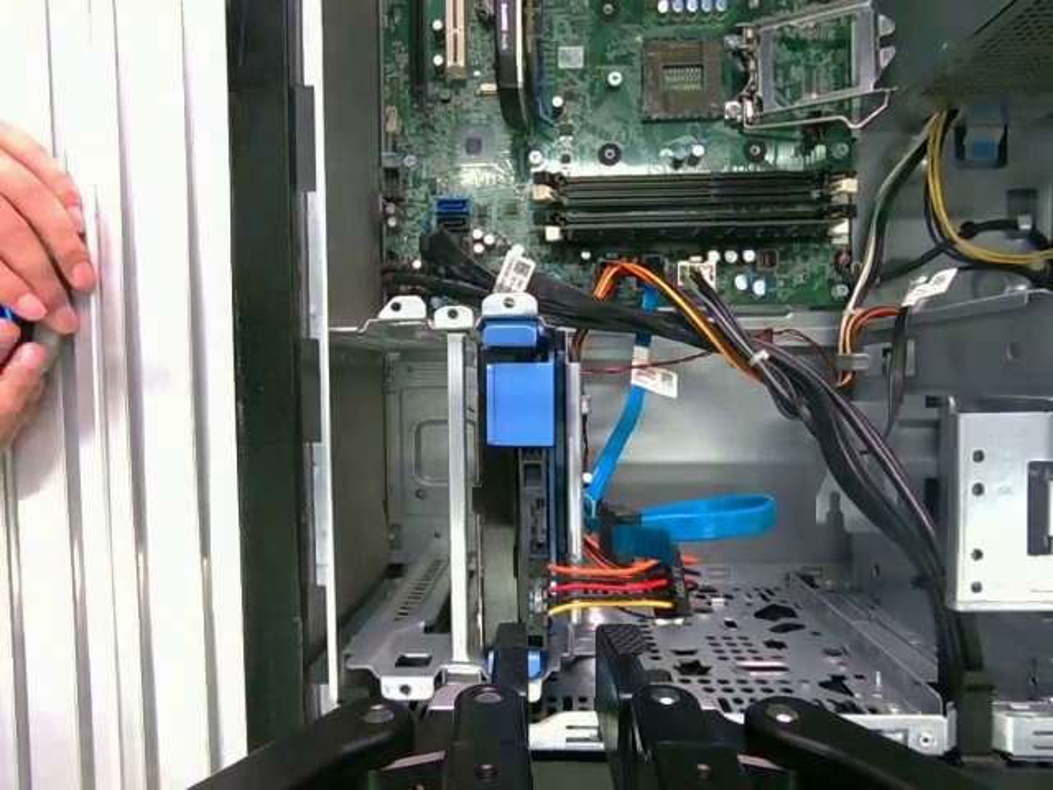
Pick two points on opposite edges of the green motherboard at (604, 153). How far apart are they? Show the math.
Actual size ≈ 24.3 cm
Edges: (384, 153), (853, 153)
Apparent size = 853 − 384 = 469 px
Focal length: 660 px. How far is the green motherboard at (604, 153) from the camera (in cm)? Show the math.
Distance from the camera = focal length × actual size ÷ apparent size = 660 × 24.3 ÷ 469 = 34.2 cm
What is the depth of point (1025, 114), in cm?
32.9
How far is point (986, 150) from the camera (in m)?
0.34
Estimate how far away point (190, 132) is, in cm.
37.2
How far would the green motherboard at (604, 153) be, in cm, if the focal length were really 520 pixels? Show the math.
Distance from the camera = focal length × actual size ÷ apparent size = 520 × 24.3 ÷ 469 = 26.9 cm
